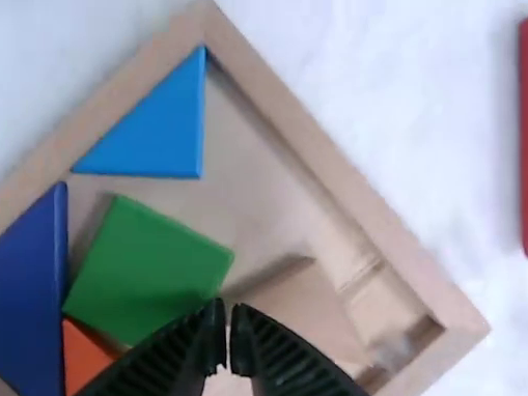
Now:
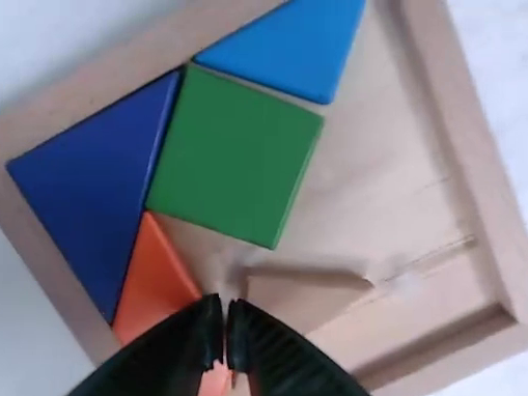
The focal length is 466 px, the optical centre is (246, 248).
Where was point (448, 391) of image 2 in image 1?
out of view
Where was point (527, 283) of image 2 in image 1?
[441, 290]
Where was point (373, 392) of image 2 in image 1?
out of view
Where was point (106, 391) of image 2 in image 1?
on the gripper
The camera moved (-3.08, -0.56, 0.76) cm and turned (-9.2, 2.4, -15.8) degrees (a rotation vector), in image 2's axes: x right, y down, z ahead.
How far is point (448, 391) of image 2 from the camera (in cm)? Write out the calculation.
Same point in image 1: out of view, so can't triangulate
Depth by eye: about 14.5 cm
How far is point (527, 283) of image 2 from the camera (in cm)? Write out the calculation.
Same point in image 1: (441, 290)
Lens distortion: small
Without the rotation = (441, 290) rotated by (9.2, -2.4, 15.8) degrees = (409, 263)
Parallax in x = 409 - 527 = -118 px
Pixels from centre = 409 - 246 = 163 px
Depth = (focal length * move right - pixels from centre * move ahead) / parallax = (466 * (-3.08) - 163 * 0.76) / (-118) = (-1435.28 - 123.88) / (-118) = -1559.16 / (-118) = 13.2 cm
